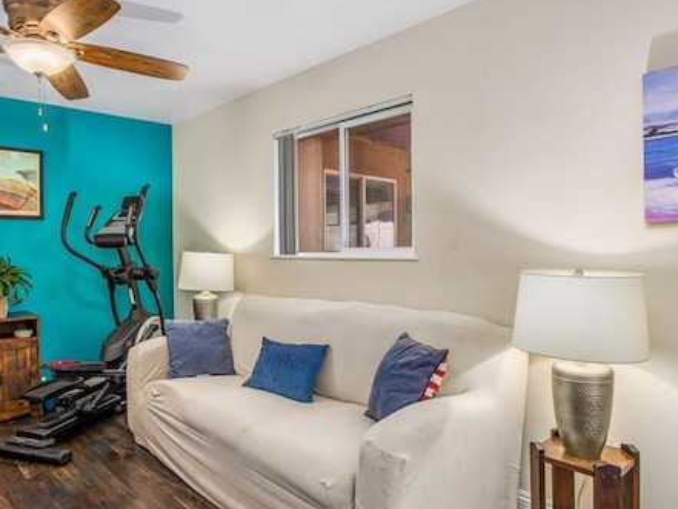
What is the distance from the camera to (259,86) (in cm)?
373

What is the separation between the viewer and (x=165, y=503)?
2.33 meters

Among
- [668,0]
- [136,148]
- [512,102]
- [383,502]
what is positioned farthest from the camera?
[136,148]

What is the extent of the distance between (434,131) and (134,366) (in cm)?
225

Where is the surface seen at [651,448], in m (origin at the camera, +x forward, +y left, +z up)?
(2.10, -1.21, -0.76)

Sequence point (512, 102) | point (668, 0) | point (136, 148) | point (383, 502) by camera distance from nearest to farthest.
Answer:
point (383, 502) → point (668, 0) → point (512, 102) → point (136, 148)

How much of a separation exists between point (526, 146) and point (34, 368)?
3542 millimetres

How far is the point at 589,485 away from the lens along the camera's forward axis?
2.24 metres

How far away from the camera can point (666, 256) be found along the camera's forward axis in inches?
80.9

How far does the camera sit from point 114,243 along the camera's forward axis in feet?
11.8

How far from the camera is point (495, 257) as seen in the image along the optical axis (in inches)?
99.2

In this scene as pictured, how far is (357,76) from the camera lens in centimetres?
310

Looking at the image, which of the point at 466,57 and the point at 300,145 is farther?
the point at 300,145

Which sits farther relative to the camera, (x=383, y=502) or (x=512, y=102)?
(x=512, y=102)

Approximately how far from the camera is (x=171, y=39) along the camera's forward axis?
278 cm

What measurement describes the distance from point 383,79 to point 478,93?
630 millimetres

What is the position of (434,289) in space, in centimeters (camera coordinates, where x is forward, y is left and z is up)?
(276, -50, -19)

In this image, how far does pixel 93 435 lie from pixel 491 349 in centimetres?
257

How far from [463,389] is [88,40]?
107 inches

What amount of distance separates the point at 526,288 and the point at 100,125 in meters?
3.82

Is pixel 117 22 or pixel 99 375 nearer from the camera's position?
pixel 117 22

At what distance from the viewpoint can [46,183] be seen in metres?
3.90

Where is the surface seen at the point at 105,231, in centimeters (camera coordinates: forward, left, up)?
(364, 180, 18)
